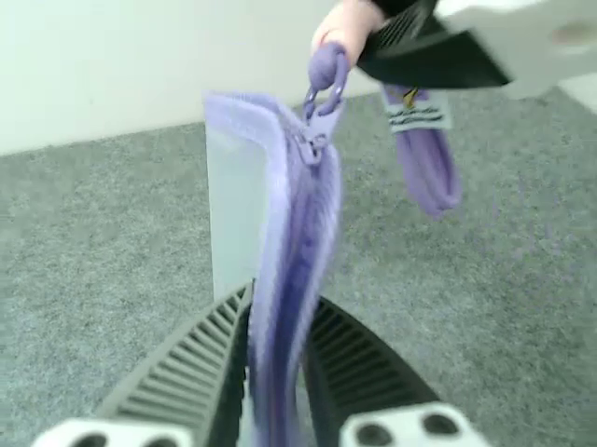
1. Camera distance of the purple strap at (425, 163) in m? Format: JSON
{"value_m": 0.172}
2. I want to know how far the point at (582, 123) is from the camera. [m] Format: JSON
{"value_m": 0.590}
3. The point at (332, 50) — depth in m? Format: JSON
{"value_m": 0.134}
